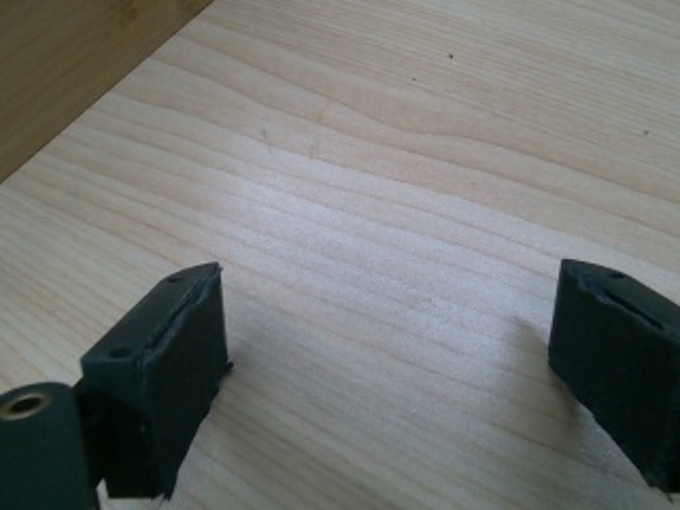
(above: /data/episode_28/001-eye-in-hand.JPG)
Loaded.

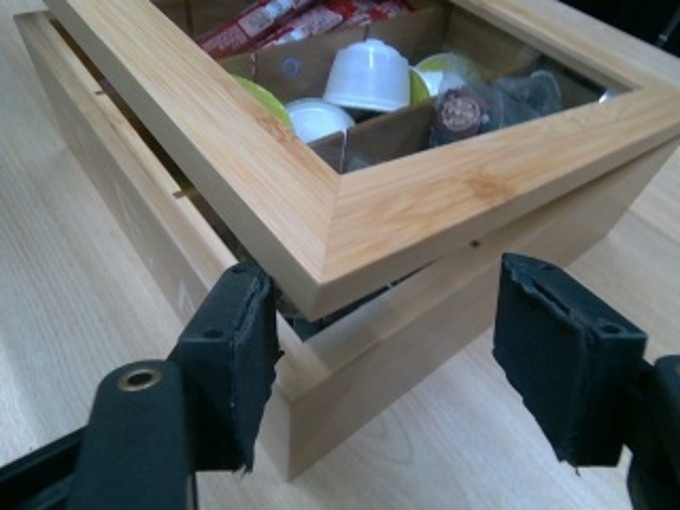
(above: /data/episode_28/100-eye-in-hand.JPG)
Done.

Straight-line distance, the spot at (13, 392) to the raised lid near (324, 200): 159 millimeters.
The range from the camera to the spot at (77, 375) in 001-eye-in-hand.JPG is 103 millimeters.
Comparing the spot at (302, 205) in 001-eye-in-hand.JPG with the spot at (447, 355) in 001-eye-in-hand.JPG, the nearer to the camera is the spot at (447, 355) in 001-eye-in-hand.JPG.
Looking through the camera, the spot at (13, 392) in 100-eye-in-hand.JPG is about 178 millimeters away.
